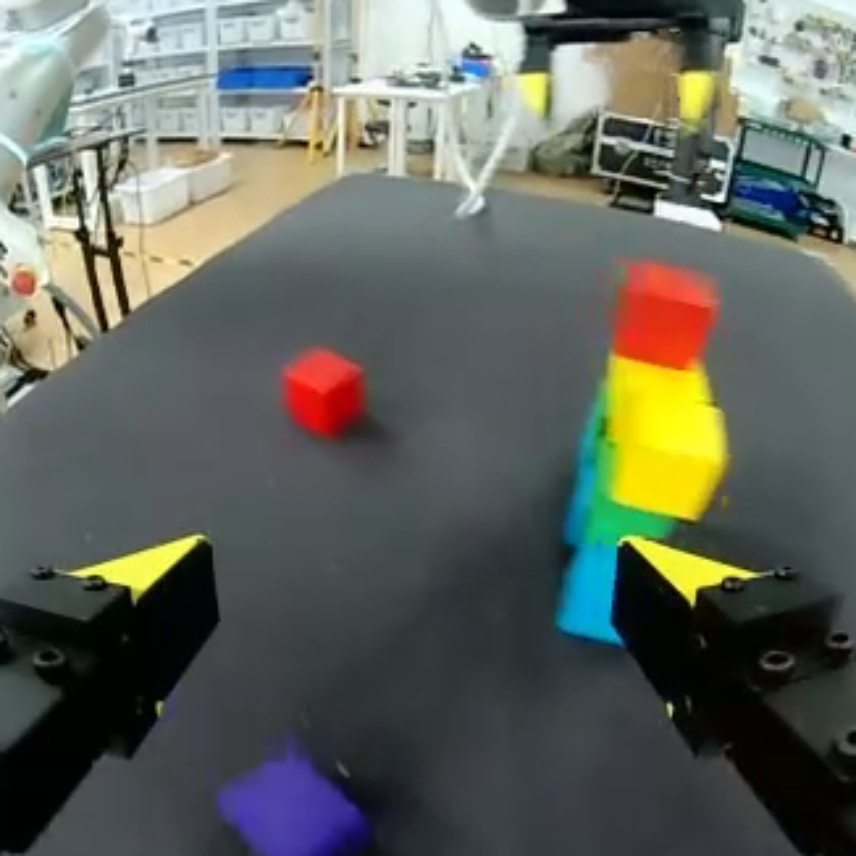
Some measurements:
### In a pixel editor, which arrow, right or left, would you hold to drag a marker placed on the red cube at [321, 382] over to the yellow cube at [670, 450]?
Right.

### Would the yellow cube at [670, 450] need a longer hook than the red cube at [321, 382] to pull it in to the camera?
No.

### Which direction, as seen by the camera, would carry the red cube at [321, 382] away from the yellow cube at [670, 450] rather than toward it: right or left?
Left.

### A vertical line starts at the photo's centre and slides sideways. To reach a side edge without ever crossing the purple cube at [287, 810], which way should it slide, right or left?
Right.

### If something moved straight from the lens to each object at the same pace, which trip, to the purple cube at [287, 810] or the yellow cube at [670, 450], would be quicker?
The purple cube.

